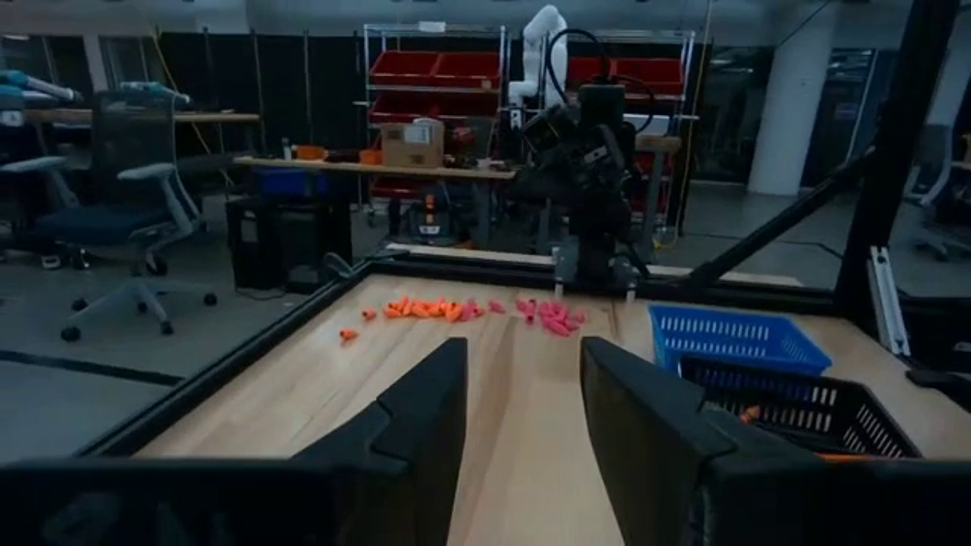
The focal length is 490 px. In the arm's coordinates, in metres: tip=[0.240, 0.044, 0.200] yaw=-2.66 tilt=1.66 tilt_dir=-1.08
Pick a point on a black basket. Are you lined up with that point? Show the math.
Black basket: pixel (824, 411)
Where the gripper would land if it went straight down: below the picture
Error right in the picture ≈ 0.291 m
Error up in the picture ≈ 0.286 m
Picture right, in the arm's axes = (cos(yaw), sin(yaw)) = (cos(-2.66), sin(-2.66)) = (-0.886, -0.463)
Picture up, in the arm's axes = (-sin(yaw), cos(yaw)) = (0.463, -0.886)
Move = error right · picture right + error up · picture up = 0.291 · (-0.886, -0.463) + 0.286 · (0.463, -0.886) = (-0.125, -0.388) m
Goal = tip + move = (0.240, 0.044) + (-0.125, -0.388) = (0.115, -0.344) m
Length of the move = √((-0.125)² + (-0.388)²) = 0.408 m
Lined up (within 0.02 m)? 0.408 ≥ 0.02, so no
